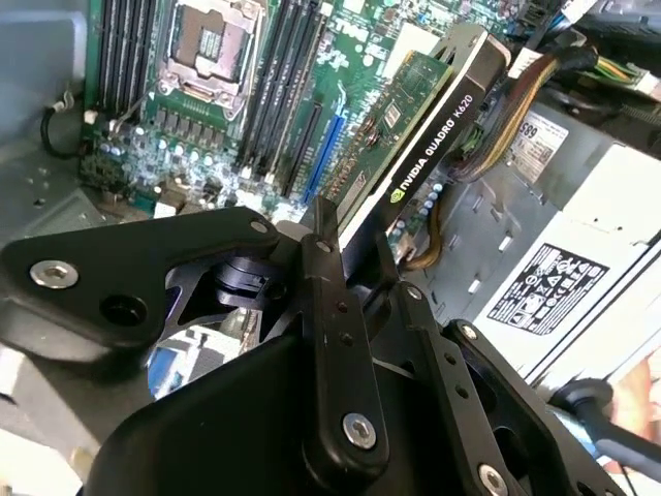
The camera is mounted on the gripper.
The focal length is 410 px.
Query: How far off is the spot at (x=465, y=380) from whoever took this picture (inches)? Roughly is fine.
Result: 3 in
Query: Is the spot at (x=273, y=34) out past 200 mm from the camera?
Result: Yes
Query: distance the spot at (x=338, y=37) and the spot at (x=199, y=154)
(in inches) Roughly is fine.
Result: 6 in
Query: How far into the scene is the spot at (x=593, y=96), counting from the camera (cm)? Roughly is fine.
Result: 31 cm
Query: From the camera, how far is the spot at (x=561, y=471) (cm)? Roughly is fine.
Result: 8 cm
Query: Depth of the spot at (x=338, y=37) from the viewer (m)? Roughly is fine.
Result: 0.32 m
